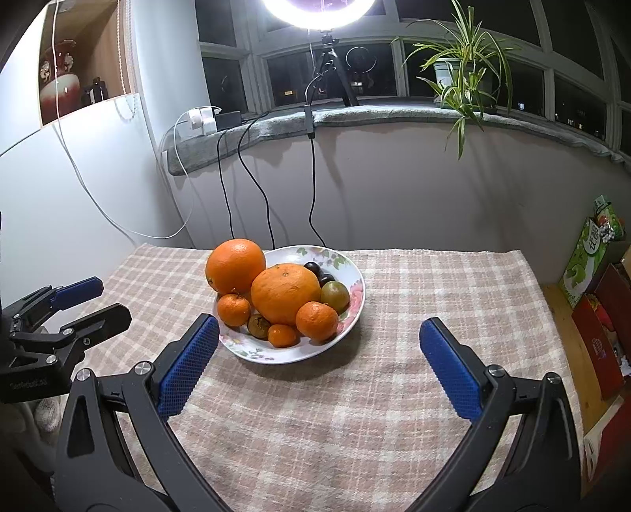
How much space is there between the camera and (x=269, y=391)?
0.20 meters

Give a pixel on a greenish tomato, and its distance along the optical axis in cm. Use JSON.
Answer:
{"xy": [335, 295], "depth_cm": 24.5}

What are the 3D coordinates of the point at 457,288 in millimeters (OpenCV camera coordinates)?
(179, 51, 271)

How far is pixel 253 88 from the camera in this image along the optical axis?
1.01 meters

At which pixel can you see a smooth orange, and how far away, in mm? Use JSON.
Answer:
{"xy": [235, 266], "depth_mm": 252}

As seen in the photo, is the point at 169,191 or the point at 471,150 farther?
the point at 169,191

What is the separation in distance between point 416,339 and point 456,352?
0.17 meters

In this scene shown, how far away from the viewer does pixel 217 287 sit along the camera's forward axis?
252 millimetres

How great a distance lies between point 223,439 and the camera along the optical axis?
0.16m

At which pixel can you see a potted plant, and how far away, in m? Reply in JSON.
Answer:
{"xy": [461, 66], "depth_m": 0.257}

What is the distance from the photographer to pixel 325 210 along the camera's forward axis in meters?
0.54

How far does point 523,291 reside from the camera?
23.3 cm

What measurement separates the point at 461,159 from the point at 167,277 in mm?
604

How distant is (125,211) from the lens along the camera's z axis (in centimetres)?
46.1

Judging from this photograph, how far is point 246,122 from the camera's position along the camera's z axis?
52.7 centimetres

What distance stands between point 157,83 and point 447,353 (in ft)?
2.71

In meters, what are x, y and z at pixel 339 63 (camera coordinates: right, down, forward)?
(0.047, -0.406, 0.415)

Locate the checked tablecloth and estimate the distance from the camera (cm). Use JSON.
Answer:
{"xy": [434, 284], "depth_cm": 28.6}

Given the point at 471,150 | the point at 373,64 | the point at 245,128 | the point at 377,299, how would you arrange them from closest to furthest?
the point at 377,299
the point at 471,150
the point at 245,128
the point at 373,64

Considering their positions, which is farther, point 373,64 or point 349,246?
point 373,64

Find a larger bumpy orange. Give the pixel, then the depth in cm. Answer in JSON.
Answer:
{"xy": [284, 292], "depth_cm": 23.2}

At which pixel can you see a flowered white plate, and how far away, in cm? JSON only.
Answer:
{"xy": [347, 271], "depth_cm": 28.9}

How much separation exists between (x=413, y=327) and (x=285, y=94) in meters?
1.27
